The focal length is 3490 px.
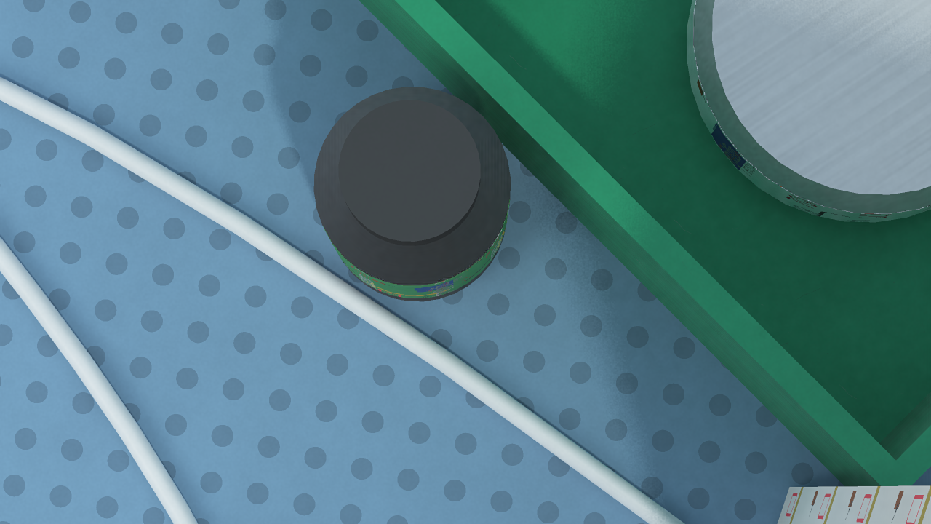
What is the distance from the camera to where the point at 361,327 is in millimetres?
843

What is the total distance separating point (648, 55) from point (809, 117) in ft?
0.175

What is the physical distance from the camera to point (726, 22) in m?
0.810

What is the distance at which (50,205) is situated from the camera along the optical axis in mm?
845

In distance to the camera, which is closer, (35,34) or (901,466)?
(901,466)

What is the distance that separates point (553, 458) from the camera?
84.1cm

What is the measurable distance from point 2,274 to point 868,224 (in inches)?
8.26

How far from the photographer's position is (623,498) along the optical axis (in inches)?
32.89

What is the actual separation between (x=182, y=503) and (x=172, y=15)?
118 millimetres

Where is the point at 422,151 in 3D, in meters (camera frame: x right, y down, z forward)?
(-0.009, -0.023, 0.735)

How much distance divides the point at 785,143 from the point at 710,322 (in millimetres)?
52

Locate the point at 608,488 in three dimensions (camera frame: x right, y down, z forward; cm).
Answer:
(3.4, 5.4, 83.6)

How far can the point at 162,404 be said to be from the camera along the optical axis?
0.842 meters

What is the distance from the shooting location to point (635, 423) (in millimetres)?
841

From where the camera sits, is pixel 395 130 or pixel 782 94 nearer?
pixel 395 130

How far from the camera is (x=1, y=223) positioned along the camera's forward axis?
0.845 m

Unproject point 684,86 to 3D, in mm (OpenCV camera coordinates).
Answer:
(53, -43, 844)

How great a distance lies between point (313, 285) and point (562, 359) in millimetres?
63

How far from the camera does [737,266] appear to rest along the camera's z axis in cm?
84.1
